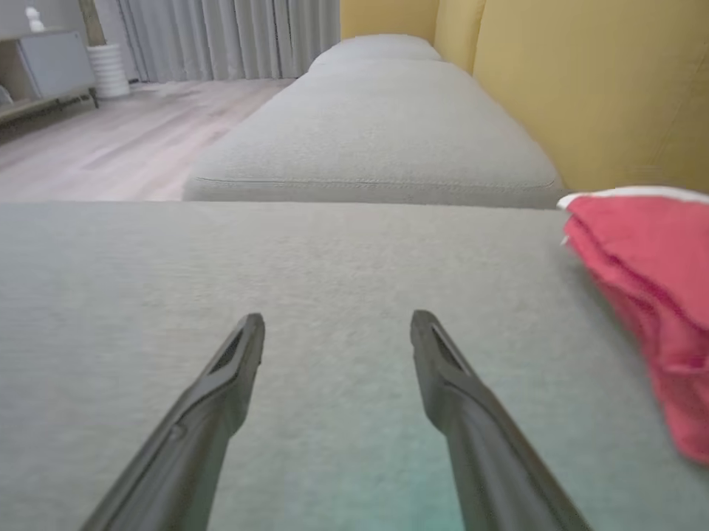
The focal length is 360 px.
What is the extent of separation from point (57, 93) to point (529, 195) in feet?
9.20

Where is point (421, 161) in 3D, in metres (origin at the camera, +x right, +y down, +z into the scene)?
(0.089, -0.140, 0.511)

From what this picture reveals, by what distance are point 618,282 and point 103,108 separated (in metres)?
3.16

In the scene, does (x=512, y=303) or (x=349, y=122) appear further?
(x=349, y=122)

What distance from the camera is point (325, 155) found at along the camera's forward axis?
1.722ft

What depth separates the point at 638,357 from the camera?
0.600 feet

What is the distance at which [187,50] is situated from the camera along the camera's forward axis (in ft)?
10.53

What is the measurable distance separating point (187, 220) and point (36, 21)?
3048 mm

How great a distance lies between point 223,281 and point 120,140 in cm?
208.5

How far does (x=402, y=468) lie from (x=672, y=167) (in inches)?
18.69

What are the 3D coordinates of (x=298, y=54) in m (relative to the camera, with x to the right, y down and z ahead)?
(-0.486, -1.792, 3.203)

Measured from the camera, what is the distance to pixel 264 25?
10.155 ft

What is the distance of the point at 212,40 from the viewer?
316.5cm

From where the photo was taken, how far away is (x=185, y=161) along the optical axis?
5.158 ft

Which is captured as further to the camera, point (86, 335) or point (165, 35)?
point (165, 35)

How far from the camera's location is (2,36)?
1825mm

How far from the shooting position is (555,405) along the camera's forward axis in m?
0.16

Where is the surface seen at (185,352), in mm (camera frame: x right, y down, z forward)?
(-84, 43, 173)

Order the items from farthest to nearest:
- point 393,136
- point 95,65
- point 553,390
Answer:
point 95,65 → point 393,136 → point 553,390

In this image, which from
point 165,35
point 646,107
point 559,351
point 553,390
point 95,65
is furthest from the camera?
point 165,35

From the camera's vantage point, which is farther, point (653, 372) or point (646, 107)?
point (646, 107)

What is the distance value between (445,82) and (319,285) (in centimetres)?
86.9

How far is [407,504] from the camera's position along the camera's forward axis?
0.12 meters
